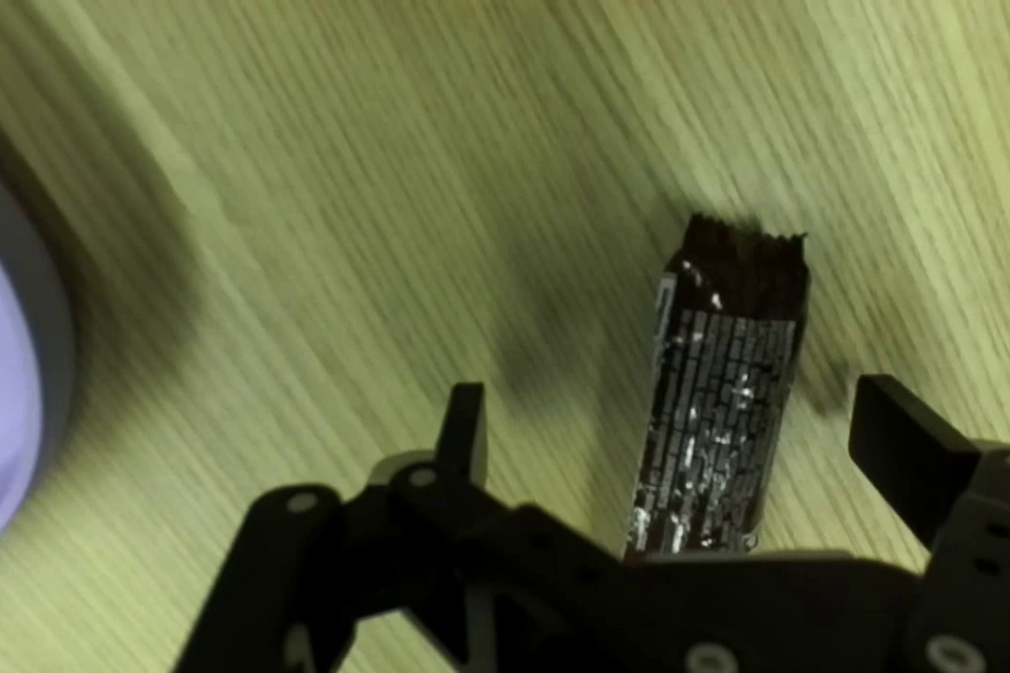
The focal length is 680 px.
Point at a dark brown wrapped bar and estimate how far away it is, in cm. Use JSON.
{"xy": [717, 411], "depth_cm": 14.7}
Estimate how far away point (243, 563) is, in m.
0.092
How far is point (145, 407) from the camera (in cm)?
17.6
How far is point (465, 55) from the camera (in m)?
0.149
